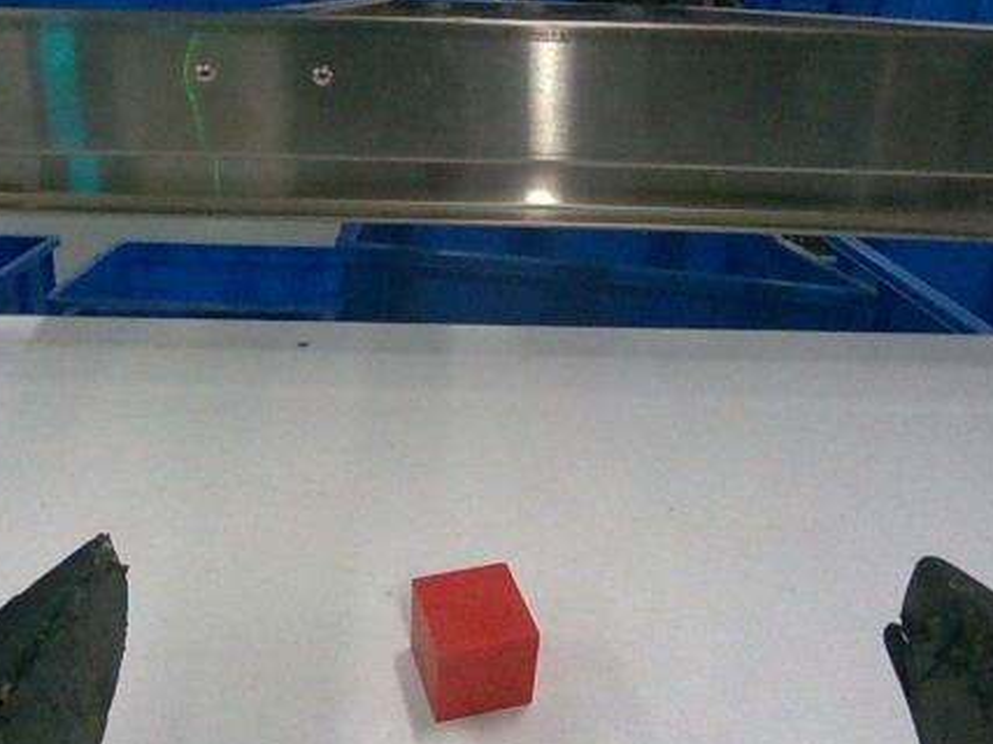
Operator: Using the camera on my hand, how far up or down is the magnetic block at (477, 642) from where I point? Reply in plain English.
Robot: It's 15.6 cm down.
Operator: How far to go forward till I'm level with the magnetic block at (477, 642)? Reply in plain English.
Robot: 13.9 cm or so.
